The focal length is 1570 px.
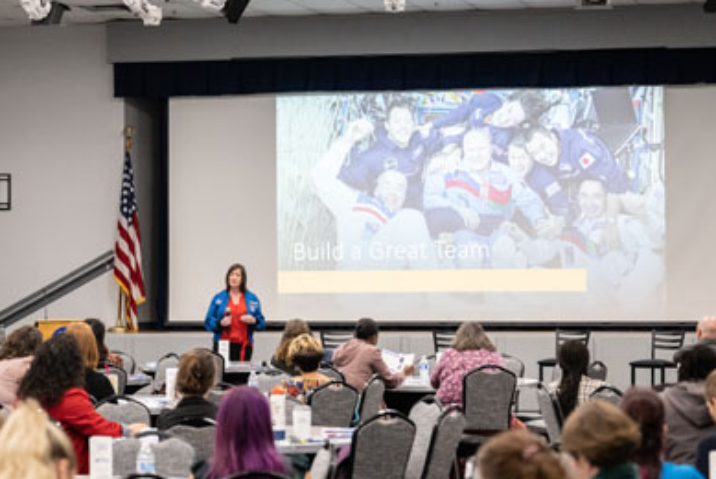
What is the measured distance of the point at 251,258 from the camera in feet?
65.5

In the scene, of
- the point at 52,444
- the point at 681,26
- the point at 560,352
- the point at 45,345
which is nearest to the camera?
the point at 52,444

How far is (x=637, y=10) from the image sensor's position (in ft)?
62.0

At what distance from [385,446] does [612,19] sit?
11847mm

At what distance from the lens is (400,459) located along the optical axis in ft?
26.9

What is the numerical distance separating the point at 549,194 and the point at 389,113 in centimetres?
222

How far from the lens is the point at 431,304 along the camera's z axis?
63.8 ft

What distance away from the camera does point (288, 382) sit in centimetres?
1045

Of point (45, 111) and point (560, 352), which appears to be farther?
point (45, 111)

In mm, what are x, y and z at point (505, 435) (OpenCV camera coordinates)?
(358, 477, 3829)

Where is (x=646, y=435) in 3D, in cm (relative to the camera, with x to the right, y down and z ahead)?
(96, 65, 524)

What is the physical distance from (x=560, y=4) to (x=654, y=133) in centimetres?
192

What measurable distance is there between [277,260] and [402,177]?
1944 millimetres

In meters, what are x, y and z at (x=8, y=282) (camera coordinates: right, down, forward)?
(-4.49, 0.55, 20.09)

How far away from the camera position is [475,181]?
19247 millimetres

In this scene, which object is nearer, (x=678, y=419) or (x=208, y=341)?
(x=678, y=419)

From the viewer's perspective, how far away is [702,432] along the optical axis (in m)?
7.31

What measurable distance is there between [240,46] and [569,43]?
13.4ft

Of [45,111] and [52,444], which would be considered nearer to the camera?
[52,444]

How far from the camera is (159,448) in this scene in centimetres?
679

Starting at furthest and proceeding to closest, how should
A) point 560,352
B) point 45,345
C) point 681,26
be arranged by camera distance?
point 681,26 → point 560,352 → point 45,345

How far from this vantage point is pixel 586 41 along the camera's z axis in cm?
1903

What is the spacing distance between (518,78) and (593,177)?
152 cm
